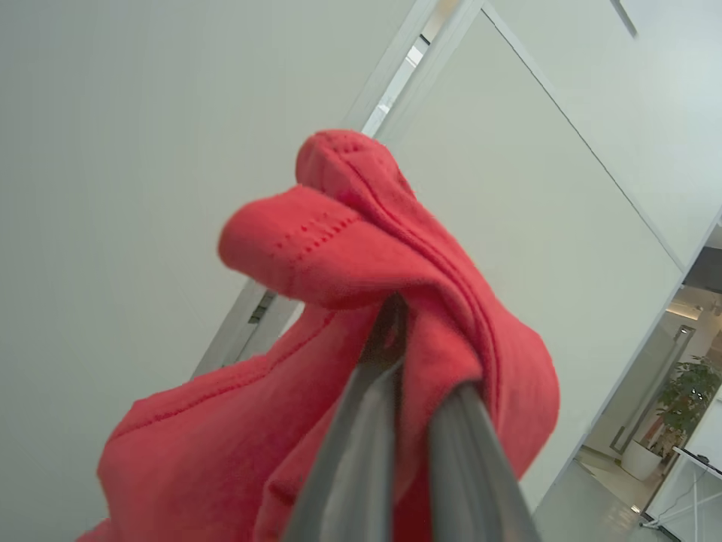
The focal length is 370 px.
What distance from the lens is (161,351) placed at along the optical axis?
574mm

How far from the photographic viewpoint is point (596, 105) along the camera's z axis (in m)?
0.69

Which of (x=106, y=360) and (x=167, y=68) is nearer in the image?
(x=167, y=68)

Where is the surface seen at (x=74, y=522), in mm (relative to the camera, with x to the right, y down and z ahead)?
(-451, 395, 600)

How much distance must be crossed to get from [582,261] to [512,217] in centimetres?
25.4

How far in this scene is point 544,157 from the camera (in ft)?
2.25

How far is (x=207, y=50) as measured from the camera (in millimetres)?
476

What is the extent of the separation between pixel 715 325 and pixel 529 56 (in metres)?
4.62

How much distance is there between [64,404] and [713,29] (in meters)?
1.46

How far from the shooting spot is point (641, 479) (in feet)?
12.59

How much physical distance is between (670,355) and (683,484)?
153.1 centimetres

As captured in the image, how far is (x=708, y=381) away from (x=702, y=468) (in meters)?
1.23

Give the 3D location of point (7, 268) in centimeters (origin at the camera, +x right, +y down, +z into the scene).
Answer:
(-43.3, -0.3, 47.8)

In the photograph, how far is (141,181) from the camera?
0.50m

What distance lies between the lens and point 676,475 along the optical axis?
2766mm

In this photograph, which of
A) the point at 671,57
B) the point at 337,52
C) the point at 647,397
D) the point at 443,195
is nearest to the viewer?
the point at 337,52

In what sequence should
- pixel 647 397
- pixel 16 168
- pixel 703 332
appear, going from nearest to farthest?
pixel 16 168, pixel 703 332, pixel 647 397

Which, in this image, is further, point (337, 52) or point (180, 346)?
point (180, 346)

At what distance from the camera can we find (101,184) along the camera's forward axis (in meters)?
0.48

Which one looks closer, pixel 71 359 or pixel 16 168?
pixel 16 168

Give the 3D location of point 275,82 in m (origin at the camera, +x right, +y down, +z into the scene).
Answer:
(-0.116, -0.258, 0.513)

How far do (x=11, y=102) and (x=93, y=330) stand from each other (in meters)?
0.29

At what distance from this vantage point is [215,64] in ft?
1.59
